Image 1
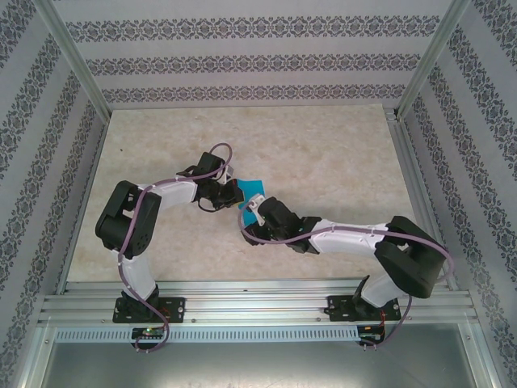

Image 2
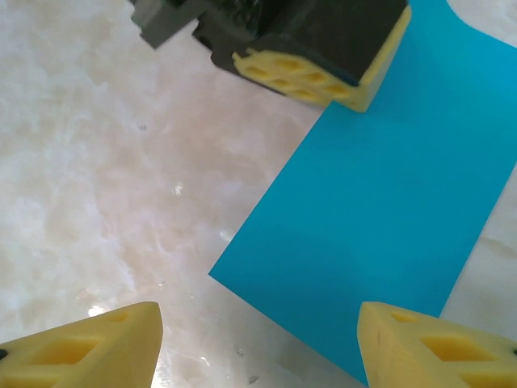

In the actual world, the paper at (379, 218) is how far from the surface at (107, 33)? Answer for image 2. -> Approximately 0.214 m
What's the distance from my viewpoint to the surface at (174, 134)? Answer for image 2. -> Approximately 0.187 m
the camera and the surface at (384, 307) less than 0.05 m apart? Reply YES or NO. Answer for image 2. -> NO
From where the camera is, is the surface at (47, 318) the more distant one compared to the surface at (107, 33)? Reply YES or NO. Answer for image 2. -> NO
